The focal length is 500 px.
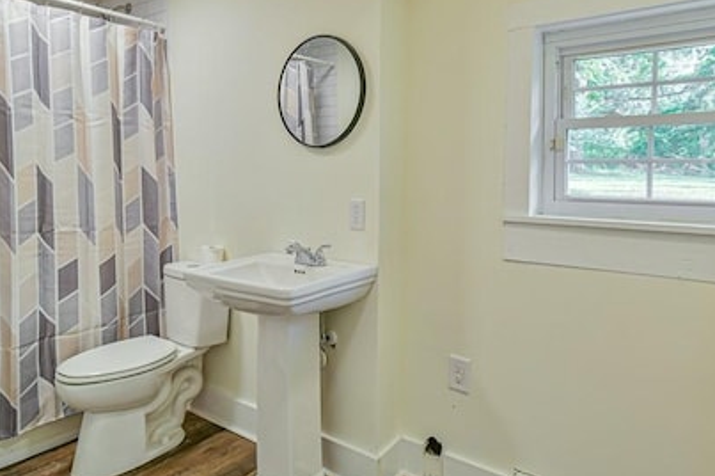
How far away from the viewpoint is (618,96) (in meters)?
1.71

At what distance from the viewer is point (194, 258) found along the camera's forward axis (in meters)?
2.68

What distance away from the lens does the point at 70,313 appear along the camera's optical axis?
7.58ft

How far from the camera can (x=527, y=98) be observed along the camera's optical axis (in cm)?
173

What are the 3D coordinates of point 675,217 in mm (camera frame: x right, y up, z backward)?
(1025, 73, -1632)

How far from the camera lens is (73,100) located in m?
2.23

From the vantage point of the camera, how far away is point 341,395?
214 centimetres

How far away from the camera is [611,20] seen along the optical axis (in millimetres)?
1596

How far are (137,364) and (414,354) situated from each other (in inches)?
45.1

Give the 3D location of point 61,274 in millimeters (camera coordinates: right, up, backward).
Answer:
(-1333, -154, -2270)

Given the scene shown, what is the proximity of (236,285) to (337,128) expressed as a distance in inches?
28.7

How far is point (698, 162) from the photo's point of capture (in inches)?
62.9

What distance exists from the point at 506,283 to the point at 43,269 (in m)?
1.96

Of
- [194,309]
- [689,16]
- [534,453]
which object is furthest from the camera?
[194,309]

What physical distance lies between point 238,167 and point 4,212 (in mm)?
986

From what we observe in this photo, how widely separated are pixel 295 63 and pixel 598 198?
1308mm

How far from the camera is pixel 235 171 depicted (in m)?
2.40

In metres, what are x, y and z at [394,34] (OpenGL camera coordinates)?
(0.15, 0.80, -1.90)

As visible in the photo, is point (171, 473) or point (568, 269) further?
point (171, 473)

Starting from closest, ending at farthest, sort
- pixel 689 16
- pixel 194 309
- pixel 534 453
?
pixel 689 16 < pixel 534 453 < pixel 194 309

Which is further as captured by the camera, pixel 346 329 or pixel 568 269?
pixel 346 329

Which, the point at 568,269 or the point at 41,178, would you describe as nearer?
the point at 568,269

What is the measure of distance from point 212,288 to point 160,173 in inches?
40.8
